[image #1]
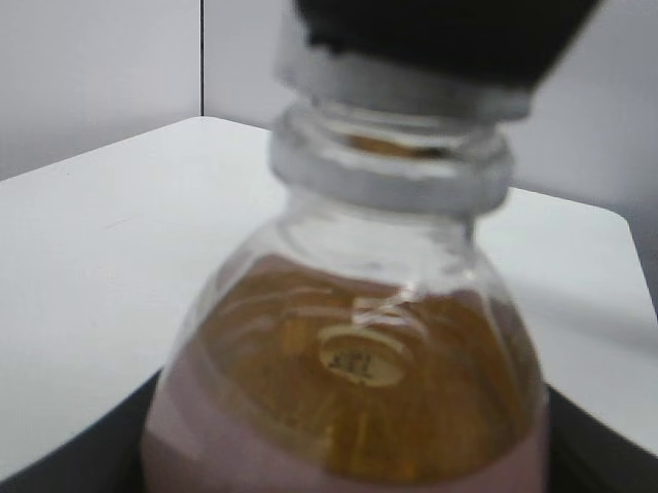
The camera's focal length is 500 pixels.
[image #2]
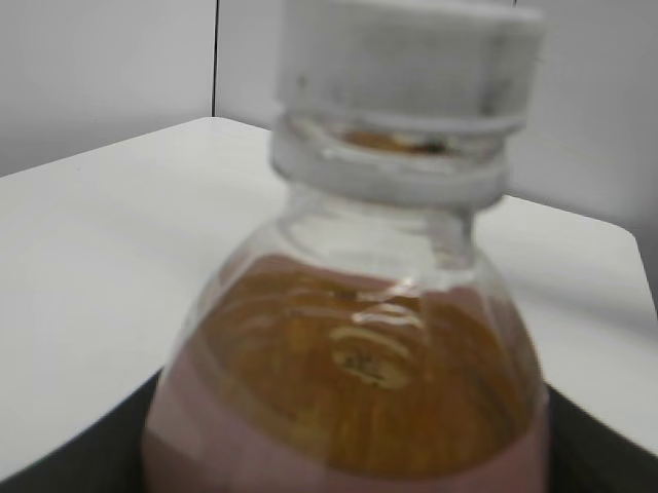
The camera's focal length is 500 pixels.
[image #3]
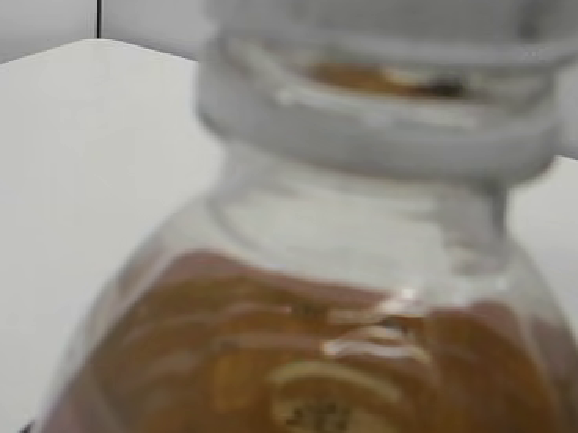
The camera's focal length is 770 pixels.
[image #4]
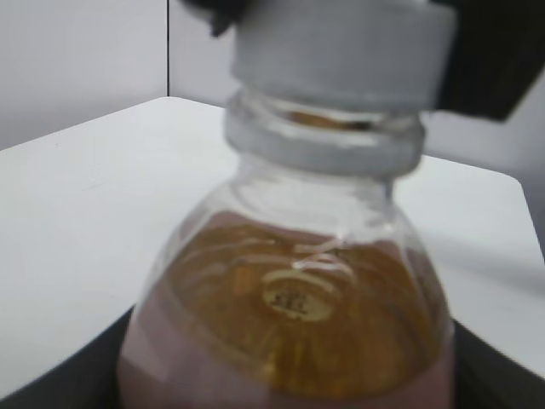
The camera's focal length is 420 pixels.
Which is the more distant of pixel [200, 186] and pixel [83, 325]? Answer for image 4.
Pixel [200, 186].
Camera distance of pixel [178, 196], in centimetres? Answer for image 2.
~48.6 cm.
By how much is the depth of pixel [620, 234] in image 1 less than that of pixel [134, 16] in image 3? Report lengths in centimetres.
19.7 cm.
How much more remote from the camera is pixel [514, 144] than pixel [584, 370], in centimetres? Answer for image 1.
~26.7 cm.
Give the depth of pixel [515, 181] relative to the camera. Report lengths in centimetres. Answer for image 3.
~55.2 cm.
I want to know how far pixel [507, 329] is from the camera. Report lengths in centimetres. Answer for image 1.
~35.3 cm.
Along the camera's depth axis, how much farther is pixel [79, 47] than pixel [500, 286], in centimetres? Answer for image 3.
~27.2 cm.
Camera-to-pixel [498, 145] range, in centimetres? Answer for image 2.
~59.9 cm.
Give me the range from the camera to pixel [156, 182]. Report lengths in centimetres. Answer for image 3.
~47.7 cm.
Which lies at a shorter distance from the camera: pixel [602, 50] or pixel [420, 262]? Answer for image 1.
Pixel [420, 262].
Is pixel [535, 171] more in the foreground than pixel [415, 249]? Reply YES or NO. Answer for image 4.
NO.
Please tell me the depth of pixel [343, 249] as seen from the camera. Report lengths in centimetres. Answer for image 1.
~41.8 cm.
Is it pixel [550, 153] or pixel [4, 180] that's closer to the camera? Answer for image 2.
Pixel [4, 180].
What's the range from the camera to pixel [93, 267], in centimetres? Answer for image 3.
~38.5 cm.
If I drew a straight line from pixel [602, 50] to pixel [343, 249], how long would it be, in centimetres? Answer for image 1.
~35.3 cm.
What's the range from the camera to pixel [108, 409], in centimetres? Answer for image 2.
~25.7 cm.
